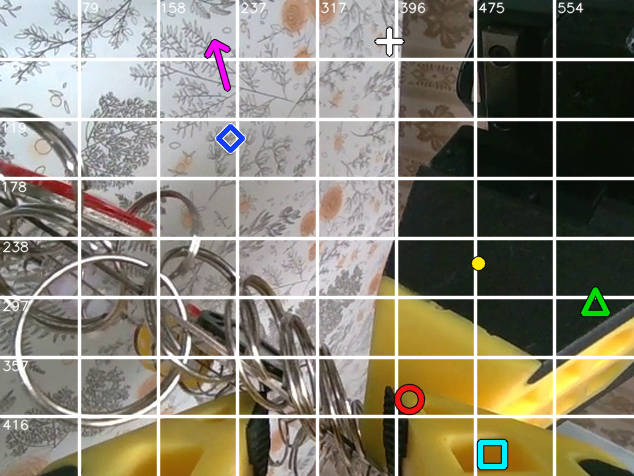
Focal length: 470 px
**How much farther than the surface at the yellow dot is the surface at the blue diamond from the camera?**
Around 0.272m, I think.

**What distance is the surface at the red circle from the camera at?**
About 0.083m from the camera.

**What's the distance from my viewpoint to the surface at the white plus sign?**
The surface at the white plus sign sits about 0.507m away.

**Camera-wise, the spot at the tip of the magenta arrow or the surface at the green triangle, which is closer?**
The surface at the green triangle is nearer the lens.

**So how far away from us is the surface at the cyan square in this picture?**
Estimated at 0.073m.

